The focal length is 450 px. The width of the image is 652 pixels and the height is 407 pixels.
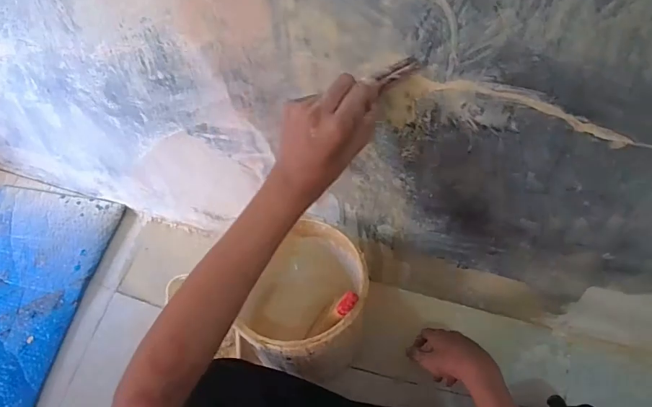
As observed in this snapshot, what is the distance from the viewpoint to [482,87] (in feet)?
1.26

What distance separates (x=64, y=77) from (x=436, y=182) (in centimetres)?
55.2

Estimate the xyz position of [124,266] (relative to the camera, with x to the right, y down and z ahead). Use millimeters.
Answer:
(-382, 115, 775)

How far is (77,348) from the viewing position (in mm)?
672

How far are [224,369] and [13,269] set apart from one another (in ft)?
1.97

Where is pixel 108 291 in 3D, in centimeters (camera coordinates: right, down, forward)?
(-40.4, 16.0, 74.5)

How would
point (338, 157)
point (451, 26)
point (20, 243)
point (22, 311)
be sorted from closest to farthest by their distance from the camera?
point (451, 26), point (338, 157), point (22, 311), point (20, 243)

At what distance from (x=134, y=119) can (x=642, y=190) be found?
2.177 ft

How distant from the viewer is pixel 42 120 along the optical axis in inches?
27.24

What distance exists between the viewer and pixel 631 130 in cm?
34.3

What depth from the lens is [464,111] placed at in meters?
0.41

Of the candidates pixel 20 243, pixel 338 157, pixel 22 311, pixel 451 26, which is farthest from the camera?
pixel 20 243

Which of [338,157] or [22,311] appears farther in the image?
[22,311]

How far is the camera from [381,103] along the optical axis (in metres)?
0.43

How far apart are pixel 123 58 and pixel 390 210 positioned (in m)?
0.40

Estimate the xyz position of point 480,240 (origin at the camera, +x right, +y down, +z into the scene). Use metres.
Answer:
(0.204, 0.046, 0.558)

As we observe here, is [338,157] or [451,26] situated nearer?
[451,26]

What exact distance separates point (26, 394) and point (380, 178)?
69.6 centimetres

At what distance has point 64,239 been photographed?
791 millimetres

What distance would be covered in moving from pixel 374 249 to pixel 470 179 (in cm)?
22.0

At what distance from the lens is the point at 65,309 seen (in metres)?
0.70

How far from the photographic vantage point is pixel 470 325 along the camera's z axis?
0.70m
